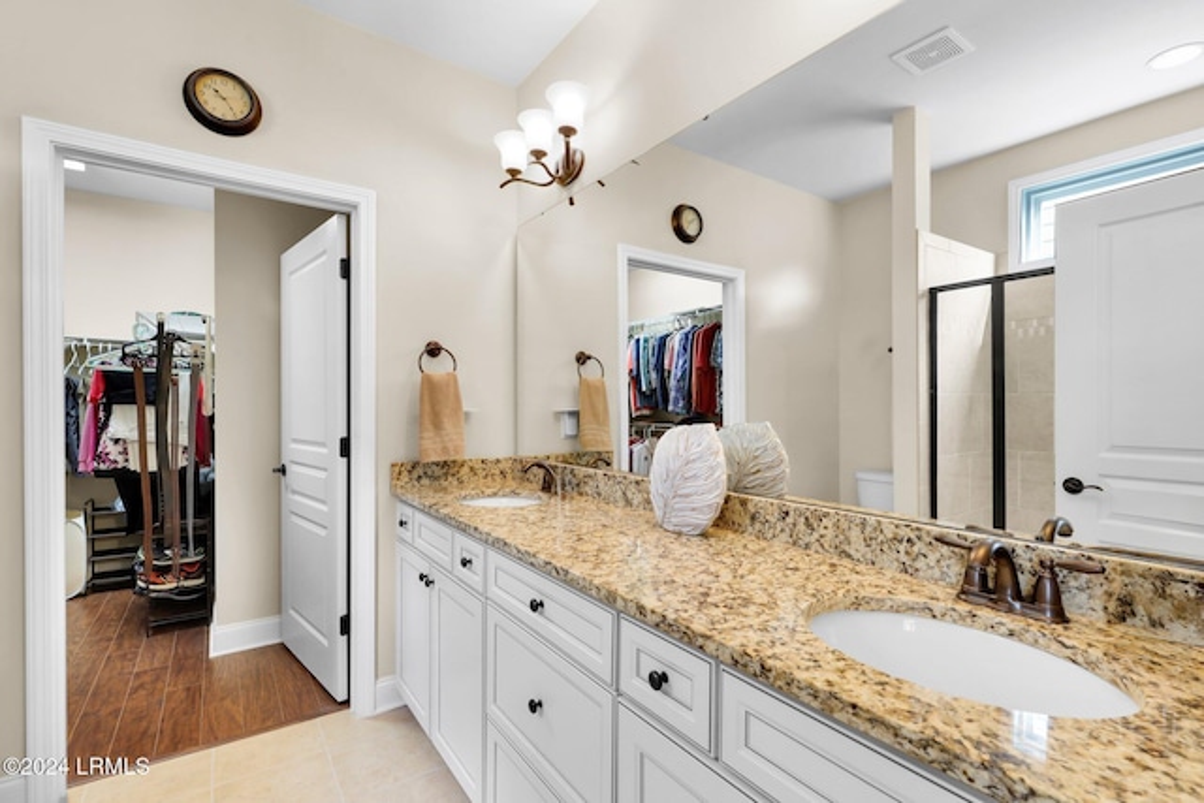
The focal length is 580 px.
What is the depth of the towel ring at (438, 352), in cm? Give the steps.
Edges: (417, 359), (456, 359)
True span ≈ 16.4 cm
Span in pixels = 456 - 417 = 39 px
Depth = focal length · true span / span in pixels = 580 · 16.4 / 39 = 243.9 cm
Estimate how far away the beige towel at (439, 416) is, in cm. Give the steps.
Edges: (441, 372), (440, 461)
True span ≈ 36.4 cm
Span in pixels = √((441 - 440)² + (461 - 372)²) = 89 px
Depth = focal length · true span / span in pixels = 580 · 36.4 / 89 = 237.2 cm
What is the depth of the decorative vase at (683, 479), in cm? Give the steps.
Edges: (687, 425), (687, 535)
True span ≈ 29.7 cm
Span in pixels = 535 - 425 = 110 px
Depth = focal length · true span / span in pixels = 580 · 29.7 / 110 = 156.6 cm
